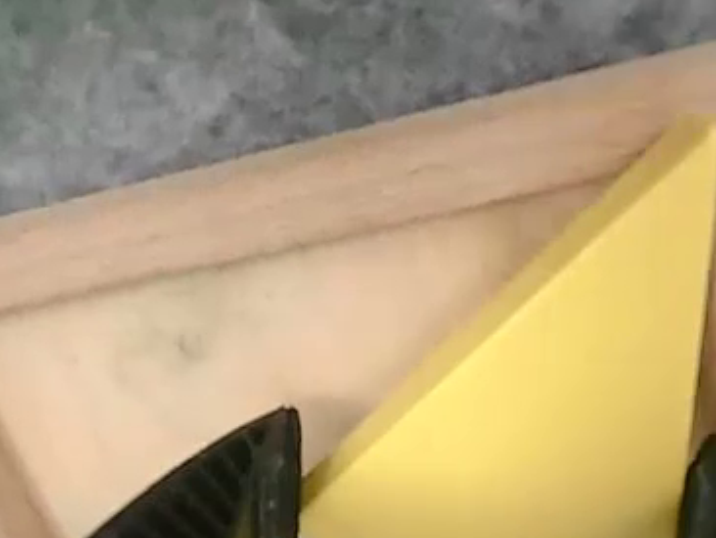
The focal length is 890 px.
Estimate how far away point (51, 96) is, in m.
0.11
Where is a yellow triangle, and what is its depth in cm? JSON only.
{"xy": [505, 492], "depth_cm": 11.1}
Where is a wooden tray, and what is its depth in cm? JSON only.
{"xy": [44, 358], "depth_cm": 12.9}
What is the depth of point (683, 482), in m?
0.11
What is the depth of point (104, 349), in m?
0.13
